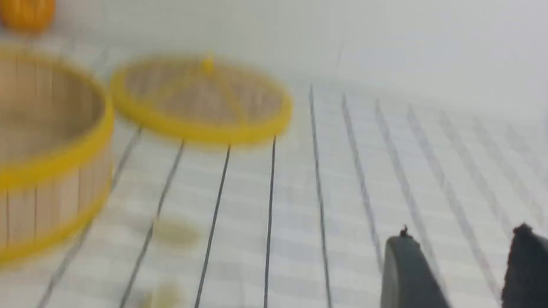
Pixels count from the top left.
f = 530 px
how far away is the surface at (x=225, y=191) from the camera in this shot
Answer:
Approx. 0.478 m.
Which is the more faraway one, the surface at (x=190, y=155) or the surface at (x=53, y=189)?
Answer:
The surface at (x=190, y=155).
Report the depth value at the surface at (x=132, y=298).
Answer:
Approx. 0.352 m.
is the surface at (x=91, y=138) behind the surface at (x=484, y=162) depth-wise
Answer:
Nope.
